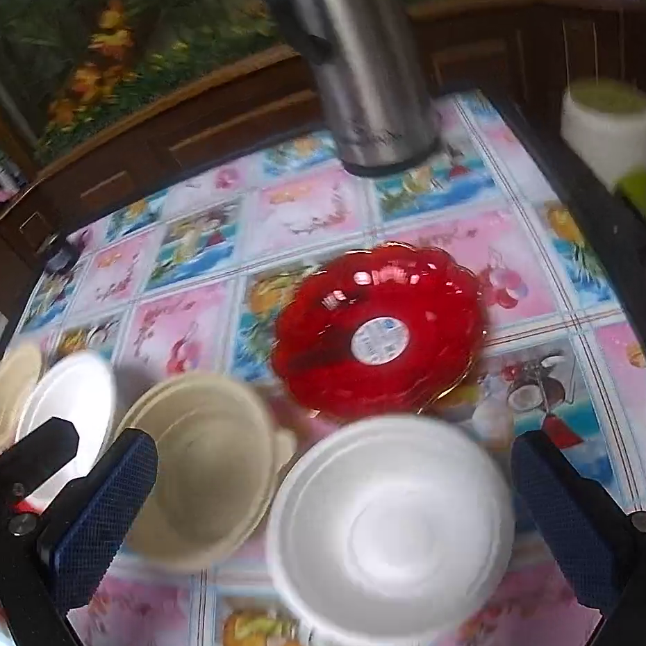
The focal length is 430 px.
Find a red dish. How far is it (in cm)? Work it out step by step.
Location: (377, 333)
Edge pixels: (275, 342), (483, 317)
Apparent size = sqrt((483 - 275)**2 + (342 - 317)**2) = 209 px
True size ~ 15.6 cm
Depth = focal length * true size / apparent size = 430 * 15.6 / 209 = 32.1 cm
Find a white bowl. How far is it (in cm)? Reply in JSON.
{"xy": [392, 521], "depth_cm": 23.8}
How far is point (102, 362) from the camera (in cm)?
33.1
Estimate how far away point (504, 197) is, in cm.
37.8
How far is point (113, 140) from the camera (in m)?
1.174
